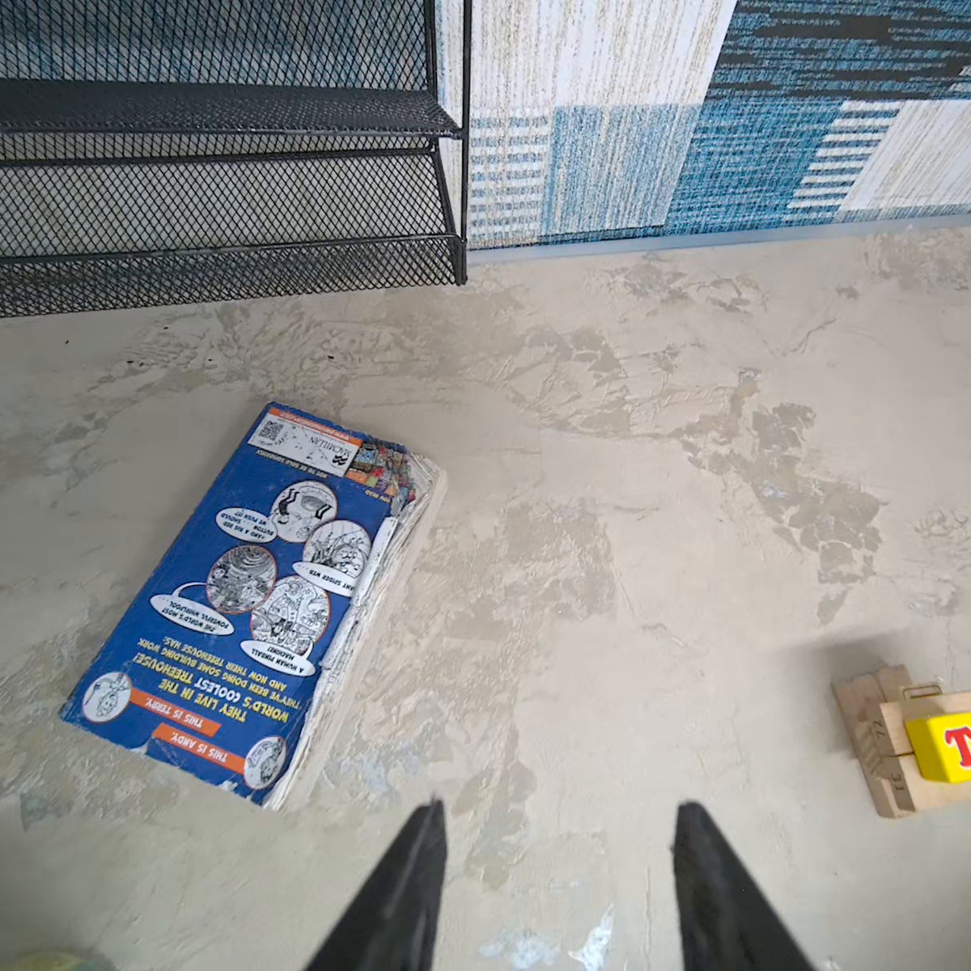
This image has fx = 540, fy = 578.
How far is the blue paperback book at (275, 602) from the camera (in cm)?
31.4
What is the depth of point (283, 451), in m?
0.351
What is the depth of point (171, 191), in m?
0.391
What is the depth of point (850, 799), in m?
0.338
